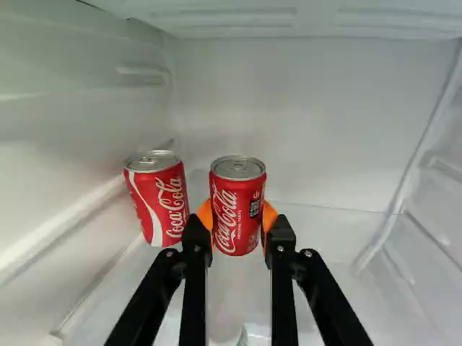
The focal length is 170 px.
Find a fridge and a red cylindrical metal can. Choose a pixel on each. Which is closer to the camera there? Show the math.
Fridge: at (336, 91), depth ≈ 22.2 cm
Red cylindrical metal can: at (153, 173), depth ≈ 16.0 cm
Comparison: 16.0 < 22.2
Answer: red cylindrical metal can
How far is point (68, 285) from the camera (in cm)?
14.0
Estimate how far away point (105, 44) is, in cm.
14.7
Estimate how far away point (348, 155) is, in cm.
25.5
